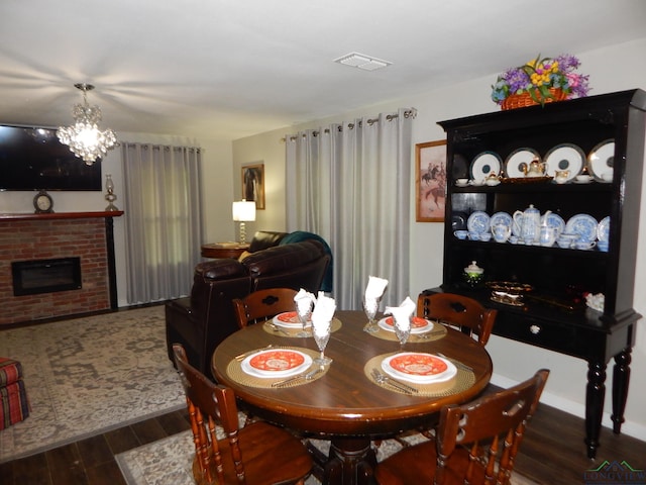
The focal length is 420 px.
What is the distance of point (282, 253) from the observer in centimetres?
320

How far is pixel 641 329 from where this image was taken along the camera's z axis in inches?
96.0

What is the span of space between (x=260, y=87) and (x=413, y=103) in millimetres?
1329

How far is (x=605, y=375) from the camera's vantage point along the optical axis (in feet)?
6.97

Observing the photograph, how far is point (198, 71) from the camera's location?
2.94 meters

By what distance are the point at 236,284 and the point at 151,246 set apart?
3.48 metres

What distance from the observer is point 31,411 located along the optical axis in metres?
2.80

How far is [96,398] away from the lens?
2980mm

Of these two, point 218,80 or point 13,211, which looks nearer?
point 218,80

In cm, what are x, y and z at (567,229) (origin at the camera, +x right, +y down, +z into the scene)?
(152, -8, 259)

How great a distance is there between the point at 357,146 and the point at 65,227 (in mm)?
3788

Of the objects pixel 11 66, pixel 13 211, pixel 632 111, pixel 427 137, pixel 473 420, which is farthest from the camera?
pixel 13 211

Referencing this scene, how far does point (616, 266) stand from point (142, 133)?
554 centimetres

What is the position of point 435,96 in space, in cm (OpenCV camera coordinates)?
(94, -122, 348)

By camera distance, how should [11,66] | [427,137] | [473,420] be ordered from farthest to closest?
[427,137] → [11,66] → [473,420]

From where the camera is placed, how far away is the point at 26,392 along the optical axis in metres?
2.95

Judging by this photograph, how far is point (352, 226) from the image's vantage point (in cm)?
429

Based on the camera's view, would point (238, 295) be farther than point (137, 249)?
No

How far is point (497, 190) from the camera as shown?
271 cm

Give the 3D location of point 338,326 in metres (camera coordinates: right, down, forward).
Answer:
(0.08, 0.42, 2.10)

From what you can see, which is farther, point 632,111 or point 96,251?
point 96,251

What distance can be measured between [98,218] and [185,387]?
480cm

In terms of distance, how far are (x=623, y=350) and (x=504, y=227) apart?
962 millimetres
